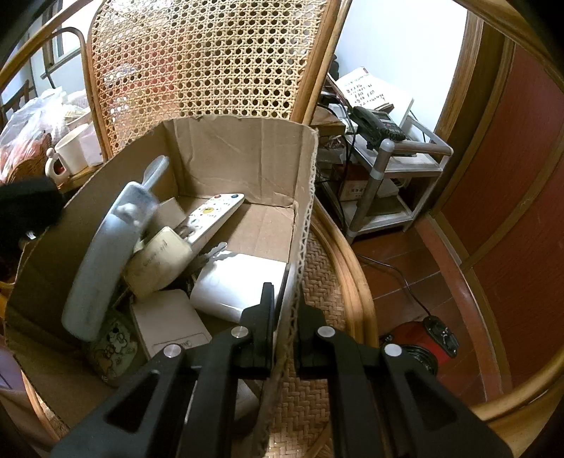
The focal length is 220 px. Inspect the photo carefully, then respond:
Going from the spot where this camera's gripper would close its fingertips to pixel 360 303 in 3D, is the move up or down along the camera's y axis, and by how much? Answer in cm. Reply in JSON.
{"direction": "down", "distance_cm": 2.8}

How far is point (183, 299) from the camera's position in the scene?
0.145 meters

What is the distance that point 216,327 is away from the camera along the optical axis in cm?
14.9

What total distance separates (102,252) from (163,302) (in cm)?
5.7

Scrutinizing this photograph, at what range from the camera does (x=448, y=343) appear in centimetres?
36.3

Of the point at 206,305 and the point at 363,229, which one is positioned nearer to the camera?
the point at 206,305

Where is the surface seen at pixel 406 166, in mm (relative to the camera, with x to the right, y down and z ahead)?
(357, -191, 517)

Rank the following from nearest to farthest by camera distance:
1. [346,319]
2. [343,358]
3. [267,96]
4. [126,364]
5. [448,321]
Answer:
[343,358] < [126,364] < [346,319] < [267,96] < [448,321]

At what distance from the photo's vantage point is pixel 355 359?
61mm

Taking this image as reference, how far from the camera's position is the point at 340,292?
0.195 m

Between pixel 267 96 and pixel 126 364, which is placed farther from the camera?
pixel 267 96

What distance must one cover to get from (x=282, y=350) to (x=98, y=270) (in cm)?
12.9

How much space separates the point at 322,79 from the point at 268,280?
227 millimetres

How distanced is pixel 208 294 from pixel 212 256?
3.3cm

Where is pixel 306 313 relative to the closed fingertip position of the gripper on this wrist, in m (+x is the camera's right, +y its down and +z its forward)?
(0.010, -0.003, -0.042)

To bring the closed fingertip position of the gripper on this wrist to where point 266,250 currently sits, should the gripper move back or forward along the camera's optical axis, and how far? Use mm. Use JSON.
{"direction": "forward", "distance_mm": 76}

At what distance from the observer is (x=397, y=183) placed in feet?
2.582

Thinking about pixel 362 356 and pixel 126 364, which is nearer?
pixel 362 356

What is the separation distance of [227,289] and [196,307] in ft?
0.091

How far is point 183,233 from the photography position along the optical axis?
173 mm

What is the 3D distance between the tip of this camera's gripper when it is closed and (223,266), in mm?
54

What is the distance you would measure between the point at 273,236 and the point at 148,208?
12.1 cm

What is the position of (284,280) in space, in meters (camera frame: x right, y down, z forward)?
(0.004, 0.034, 0.157)

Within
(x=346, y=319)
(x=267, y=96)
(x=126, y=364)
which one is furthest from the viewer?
(x=267, y=96)

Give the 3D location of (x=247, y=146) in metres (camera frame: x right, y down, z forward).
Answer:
(-0.031, -0.084, 0.195)

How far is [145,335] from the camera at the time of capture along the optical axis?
0.363 ft

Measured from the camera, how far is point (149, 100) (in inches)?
8.83
